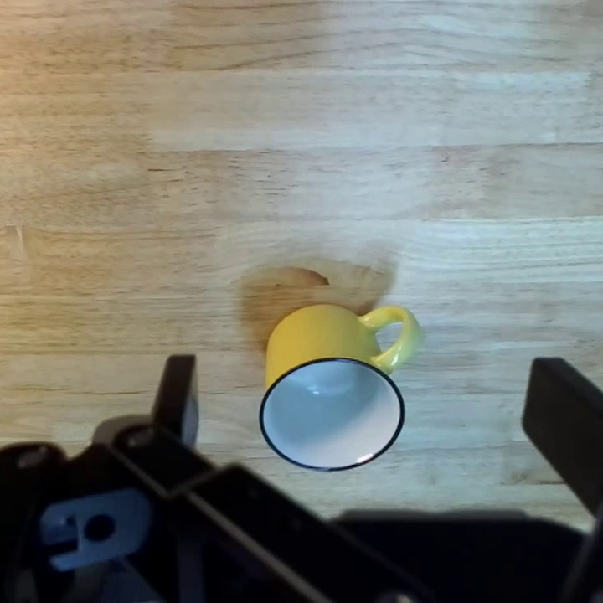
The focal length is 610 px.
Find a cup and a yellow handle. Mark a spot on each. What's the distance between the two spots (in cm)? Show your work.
Cup: at (331, 413), depth ≈ 46.8 cm
Yellow handle: at (390, 315), depth ≈ 42.8 cm
Offset across the image ≈ 8.4 cm
Depth offset = 46.8 - 42.8 = 4.0 cm
Distance = sqrt(offset across the image^2 + depth offset^2) = sqrt(8.4^2 + 4.0^2) = 9.3 cm
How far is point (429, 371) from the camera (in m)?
0.493
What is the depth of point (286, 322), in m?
0.457
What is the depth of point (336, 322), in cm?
43.2
